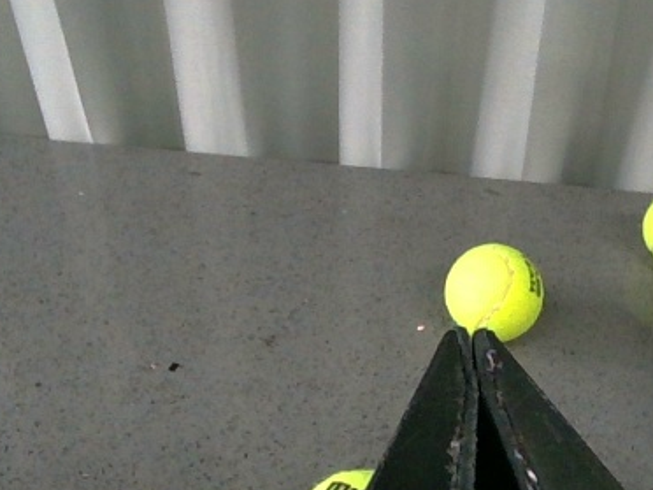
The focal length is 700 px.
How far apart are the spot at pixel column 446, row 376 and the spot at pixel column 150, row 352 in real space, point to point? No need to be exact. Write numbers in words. Seventeen inches.
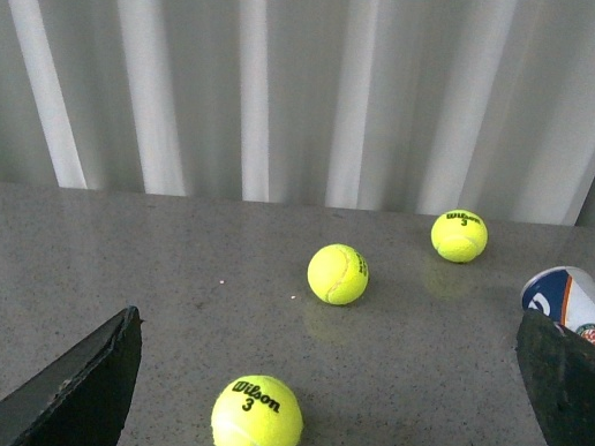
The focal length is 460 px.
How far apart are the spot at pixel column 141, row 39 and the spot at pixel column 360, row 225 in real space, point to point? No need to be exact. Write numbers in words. Fifteen inches.
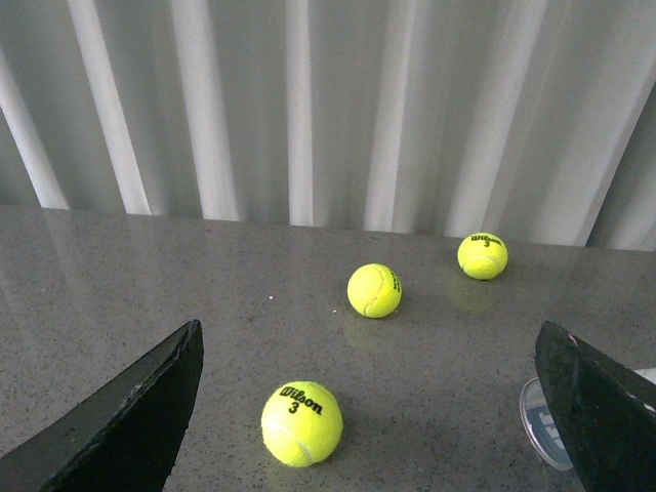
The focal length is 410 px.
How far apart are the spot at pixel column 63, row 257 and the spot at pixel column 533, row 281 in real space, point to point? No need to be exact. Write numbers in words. Twenty-eight inches.
